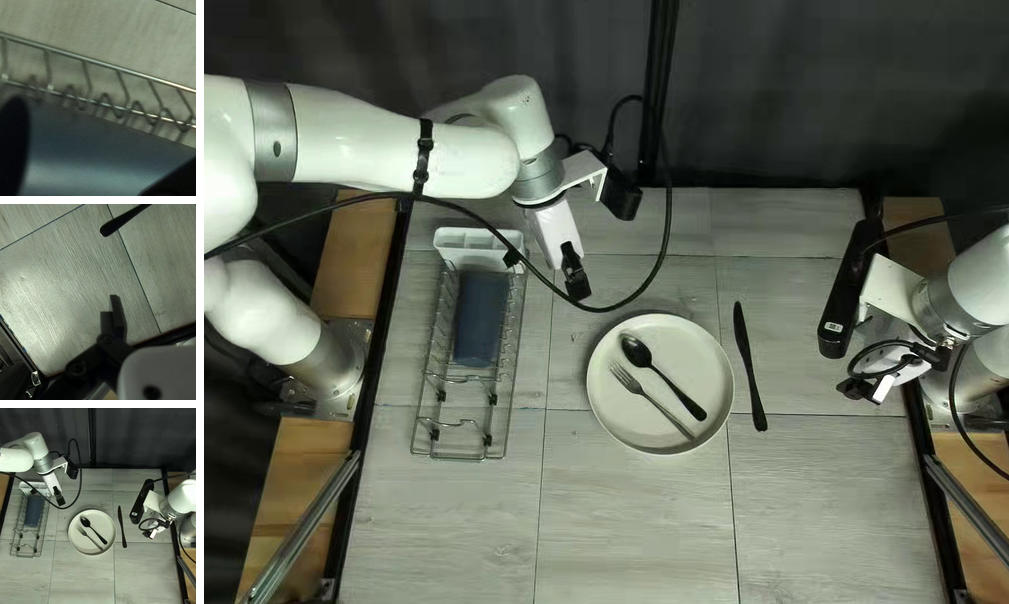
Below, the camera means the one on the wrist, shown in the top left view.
Length of the straight line joining the rack at x=143, y=78 and the spot at x=92, y=37?
[A] 9.5cm [B] 5.4cm
Answer: [B]
Can you tell how far the spot at x=85, y=39 is from the camera?
[A] 10.7cm [B] 22.5cm [C] 32.8cm [D] 15.5cm
Answer: [C]
So how far away from us is the rack at x=143, y=78 in this picture?
[A] 17.6cm [B] 35.2cm
Answer: [B]
the depth at the spot at x=39, y=27?
[A] 270.8cm [B] 64.8cm [C] 31.7cm [D] 132.5cm
Answer: [C]
